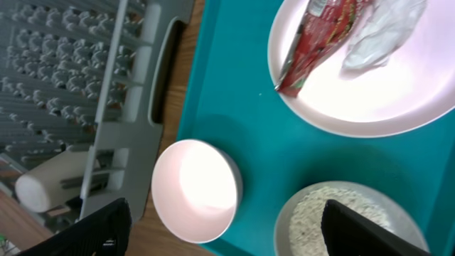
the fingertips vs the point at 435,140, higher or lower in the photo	lower
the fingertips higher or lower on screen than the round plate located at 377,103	lower
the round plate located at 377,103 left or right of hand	right
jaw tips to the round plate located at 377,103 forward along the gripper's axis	14 cm
